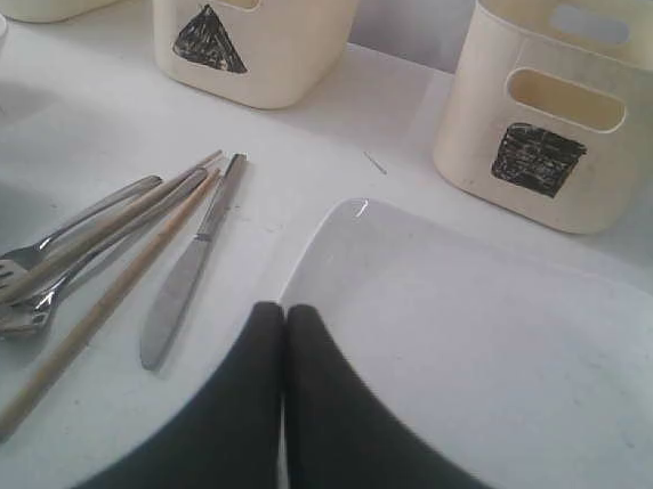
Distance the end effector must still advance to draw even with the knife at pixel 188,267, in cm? 22.9 cm
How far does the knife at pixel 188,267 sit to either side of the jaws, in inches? left: 2.4 in
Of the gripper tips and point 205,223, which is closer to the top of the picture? point 205,223
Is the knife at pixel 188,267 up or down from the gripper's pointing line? down
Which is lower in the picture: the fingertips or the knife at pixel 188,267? the fingertips
